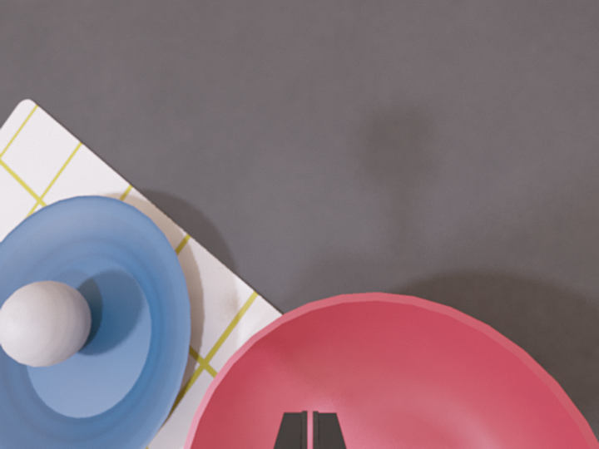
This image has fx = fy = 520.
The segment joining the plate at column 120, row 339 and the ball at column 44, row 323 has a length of 4.0 cm.
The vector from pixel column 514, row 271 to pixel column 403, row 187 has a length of 6.2 cm.
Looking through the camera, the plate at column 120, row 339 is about 27.1 cm away.
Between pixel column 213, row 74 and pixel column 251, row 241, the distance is 10.4 cm.
